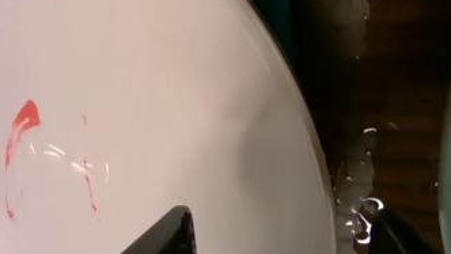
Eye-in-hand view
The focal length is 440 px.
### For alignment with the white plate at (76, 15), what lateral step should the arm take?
I need to move sideways to line up with the white plate at (76, 15), and the move is 0.062 metres to the left.

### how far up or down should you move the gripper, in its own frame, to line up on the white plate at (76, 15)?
The up/down move of the end effector in its own frame that lines it up with the white plate at (76, 15) is 0.031 metres up.

